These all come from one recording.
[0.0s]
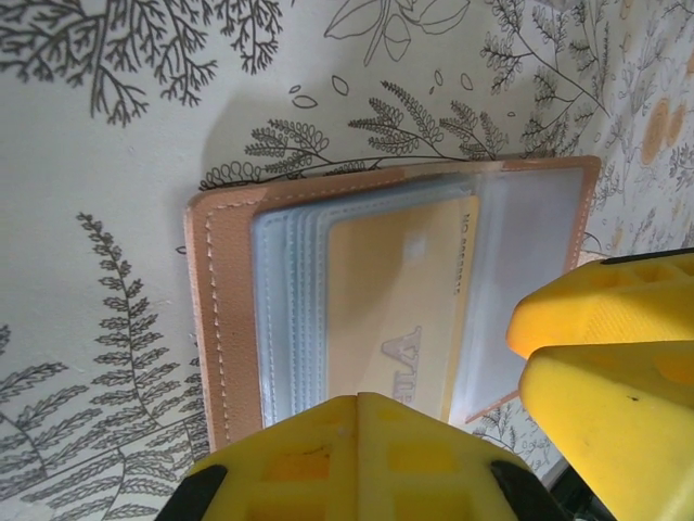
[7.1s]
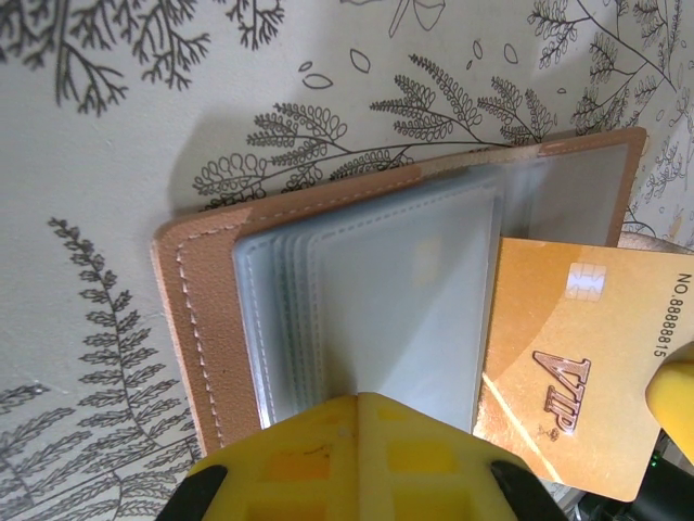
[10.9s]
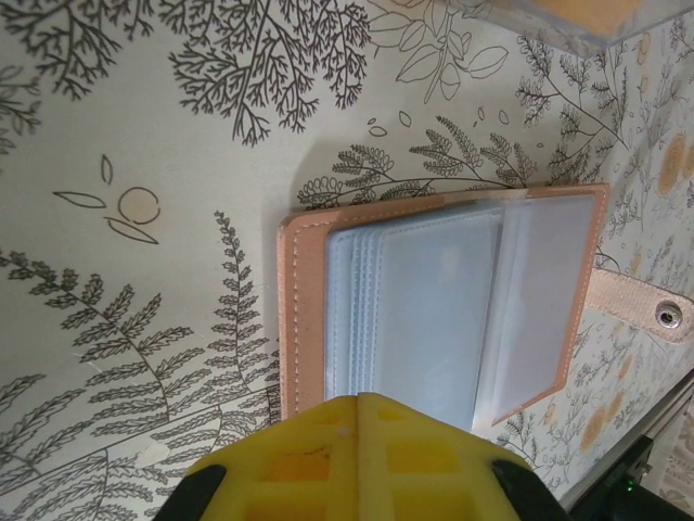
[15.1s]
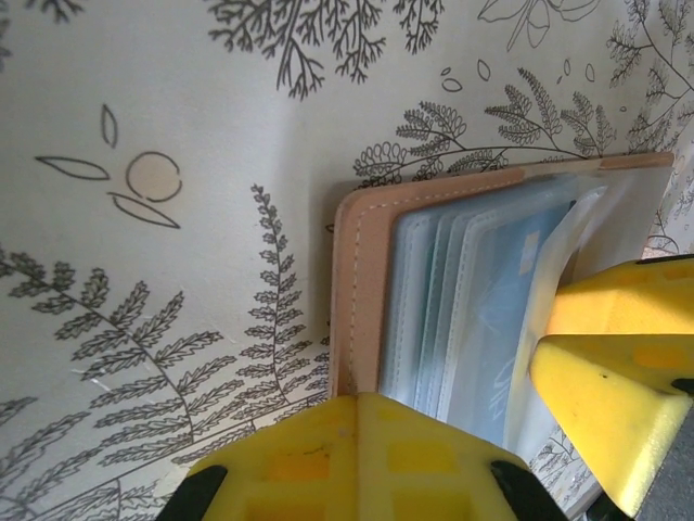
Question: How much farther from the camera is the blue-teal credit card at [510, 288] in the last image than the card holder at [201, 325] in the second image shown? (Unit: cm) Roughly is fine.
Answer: 5 cm

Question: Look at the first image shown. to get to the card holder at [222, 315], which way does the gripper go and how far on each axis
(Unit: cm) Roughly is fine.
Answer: Left 3 cm, up 2 cm and forward 0 cm

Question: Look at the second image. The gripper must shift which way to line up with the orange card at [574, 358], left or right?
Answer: Right

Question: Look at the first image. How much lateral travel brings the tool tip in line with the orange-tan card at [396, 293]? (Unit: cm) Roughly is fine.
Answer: Right 1 cm

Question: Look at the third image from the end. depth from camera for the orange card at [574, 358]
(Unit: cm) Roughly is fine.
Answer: Roughly 12 cm

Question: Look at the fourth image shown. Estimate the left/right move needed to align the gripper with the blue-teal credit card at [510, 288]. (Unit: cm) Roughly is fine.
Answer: Right 4 cm

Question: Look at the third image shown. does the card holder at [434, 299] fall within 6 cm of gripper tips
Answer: Yes

